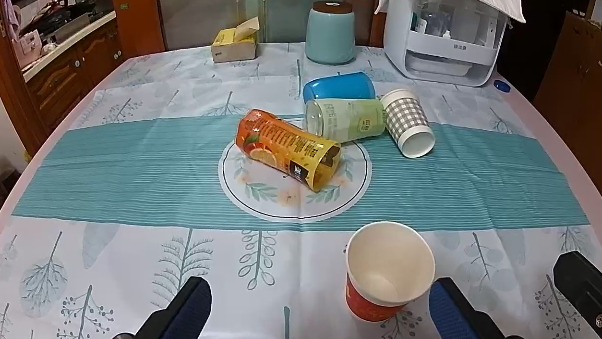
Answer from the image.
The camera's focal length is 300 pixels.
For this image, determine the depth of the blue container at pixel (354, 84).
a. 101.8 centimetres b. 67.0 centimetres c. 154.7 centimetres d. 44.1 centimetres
d

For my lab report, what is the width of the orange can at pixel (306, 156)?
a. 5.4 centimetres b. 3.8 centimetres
a

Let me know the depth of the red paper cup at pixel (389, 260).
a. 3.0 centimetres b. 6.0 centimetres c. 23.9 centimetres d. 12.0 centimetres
c

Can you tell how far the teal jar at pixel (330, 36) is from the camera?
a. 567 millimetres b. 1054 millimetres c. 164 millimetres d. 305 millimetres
a

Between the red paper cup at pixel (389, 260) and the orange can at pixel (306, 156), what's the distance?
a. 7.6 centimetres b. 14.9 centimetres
b

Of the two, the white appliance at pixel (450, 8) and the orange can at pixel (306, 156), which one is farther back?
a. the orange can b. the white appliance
b

